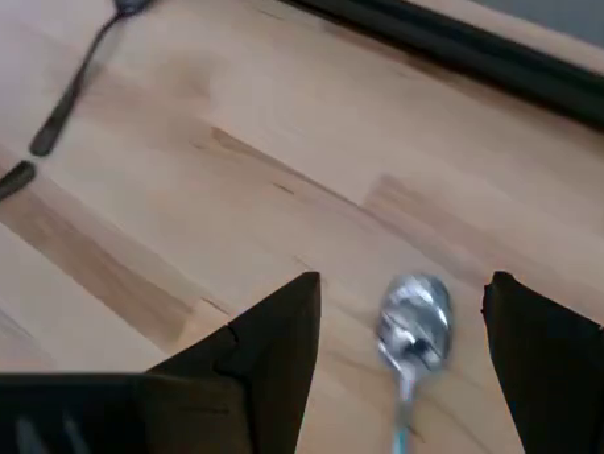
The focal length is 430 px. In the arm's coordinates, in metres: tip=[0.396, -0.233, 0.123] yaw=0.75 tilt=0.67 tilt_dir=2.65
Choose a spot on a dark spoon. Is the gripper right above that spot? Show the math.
Dark spoon: at (19, 177)
Going straight down, the gripper lands at: (441, 315)
Offset right in the image ≈ -0.288 m
Offset up in the image ≈ 0.095 m
Image right, in the arm's axes = (cos(yaw), sin(yaw)) = (cos(0.75), sin(0.75)) = (0.732, 0.682)
Image up, in the arm's axes = (-sin(yaw), cos(yaw)) = (-0.682, 0.732)
Move = offset right × image right + offset up × image up = -0.288 × (0.732, 0.682) + 0.095 × (-0.682, 0.732) = (-0.276, -0.127) m
Target = tip + move = (0.396, -0.233) + (-0.276, -0.127) = (0.120, -0.360) m
Distance to move = √((-0.276)² + (-0.127)²) = 0.304 m
Lined up (within 0.02 m)? 0.304 ≥ 0.02, so no
